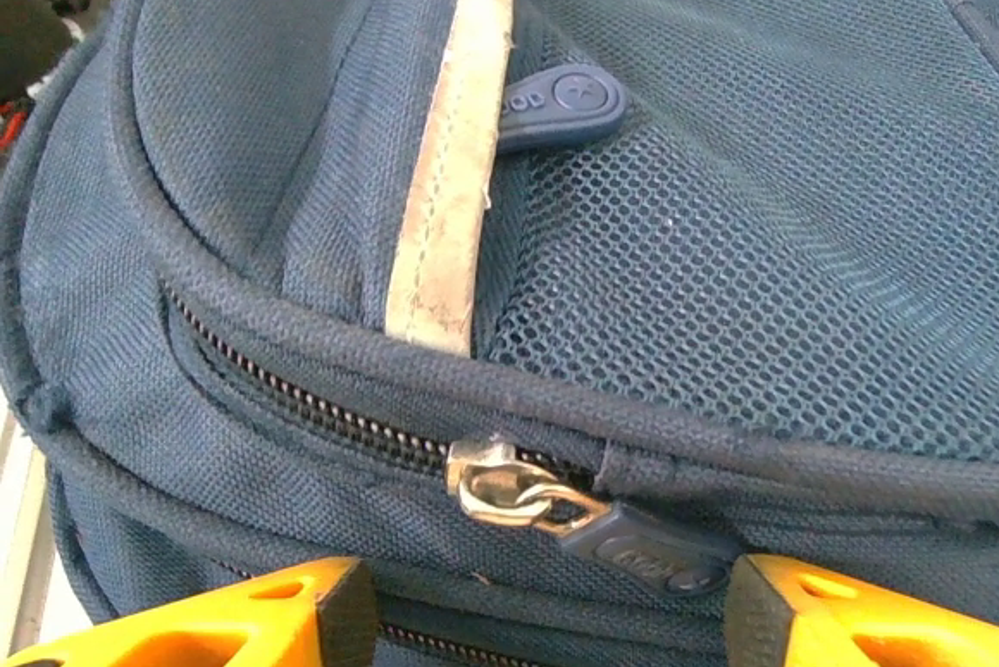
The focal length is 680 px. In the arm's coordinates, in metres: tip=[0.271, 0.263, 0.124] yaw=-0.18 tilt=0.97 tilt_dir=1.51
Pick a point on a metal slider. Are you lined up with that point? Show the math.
Metal slider: pixel (502, 493)
Going straight down, the gripper lands at: (565, 604)
Gap right in the picture ≈ -0.005 m
Gap up in the picture ≈ 0.010 m
Picture right, in the arm's axes = (cos(yaw), sin(yaw)) = (cos(-0.18), sin(-0.18)) = (0.984, -0.179)
Picture up, in the arm's axes = (-sin(yaw), cos(yaw)) = (0.179, 0.984)
Move = gap right * picture right + gap up * picture up = -0.005 * (0.984, -0.179) + 0.010 * (0.179, 0.984) = (-0.003, 0.011) m
Target = tip + move = (0.271, 0.263) + (-0.003, 0.011) = (0.268, 0.274) m
Distance to move = sqrt((-0.003)^2 + 0.011^2) = 0.011 m
Lined up (within 0.02 m)? 0.011 < 0.02, so yes
